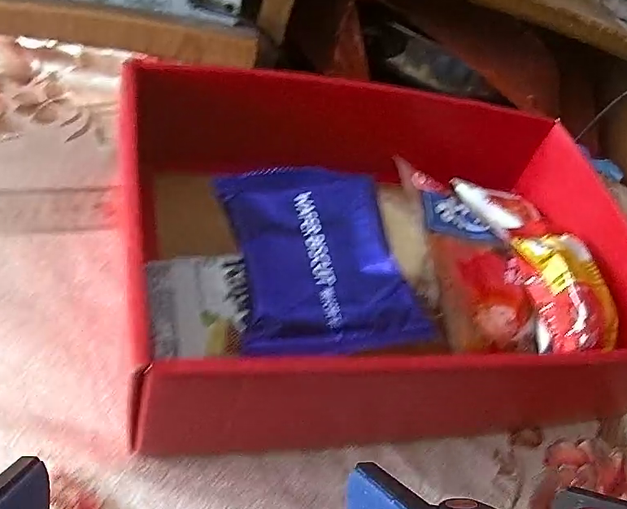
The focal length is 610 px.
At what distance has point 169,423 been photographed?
20.4 cm

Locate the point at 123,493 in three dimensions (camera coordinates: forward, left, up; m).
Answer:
(0.212, 0.071, -0.091)

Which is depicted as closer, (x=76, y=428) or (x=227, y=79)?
(x=76, y=428)

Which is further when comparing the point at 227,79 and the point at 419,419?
the point at 227,79

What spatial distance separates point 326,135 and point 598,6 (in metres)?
0.289

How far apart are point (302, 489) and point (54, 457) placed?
102mm

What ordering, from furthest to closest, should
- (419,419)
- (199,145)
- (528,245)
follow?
(199,145) → (528,245) → (419,419)

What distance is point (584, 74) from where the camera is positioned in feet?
2.100

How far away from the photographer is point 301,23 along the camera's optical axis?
47.1 centimetres

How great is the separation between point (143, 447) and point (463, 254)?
0.584 ft

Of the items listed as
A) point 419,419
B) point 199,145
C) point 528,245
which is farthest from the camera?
point 199,145

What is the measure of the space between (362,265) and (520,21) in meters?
0.404

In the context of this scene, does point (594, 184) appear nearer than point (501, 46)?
Yes

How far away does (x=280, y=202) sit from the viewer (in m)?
0.279

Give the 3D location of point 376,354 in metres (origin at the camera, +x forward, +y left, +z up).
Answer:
(0.240, -0.026, -0.039)

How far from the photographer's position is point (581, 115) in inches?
24.34

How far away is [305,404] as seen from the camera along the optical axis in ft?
0.700

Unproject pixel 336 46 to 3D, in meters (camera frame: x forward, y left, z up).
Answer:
(0.462, -0.022, 0.163)

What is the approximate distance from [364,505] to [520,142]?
328 millimetres

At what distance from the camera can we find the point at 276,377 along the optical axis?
19.4 cm

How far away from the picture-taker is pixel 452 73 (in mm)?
527

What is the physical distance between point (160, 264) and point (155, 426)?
86 millimetres

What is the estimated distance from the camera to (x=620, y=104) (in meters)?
0.612
